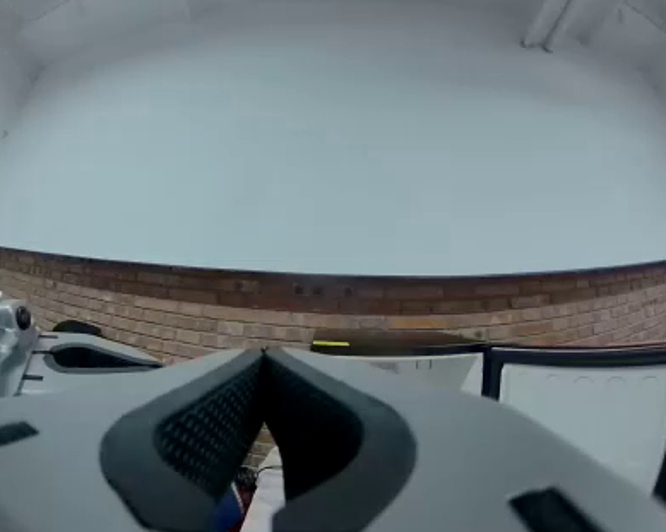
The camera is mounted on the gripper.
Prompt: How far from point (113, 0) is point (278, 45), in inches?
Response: 49.5

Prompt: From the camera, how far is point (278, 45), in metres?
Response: 0.984

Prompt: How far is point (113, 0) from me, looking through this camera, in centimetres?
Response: 71.4

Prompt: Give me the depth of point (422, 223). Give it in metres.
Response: 0.924

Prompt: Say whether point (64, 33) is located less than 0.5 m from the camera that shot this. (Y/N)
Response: N

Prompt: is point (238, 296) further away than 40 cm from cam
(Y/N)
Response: Y

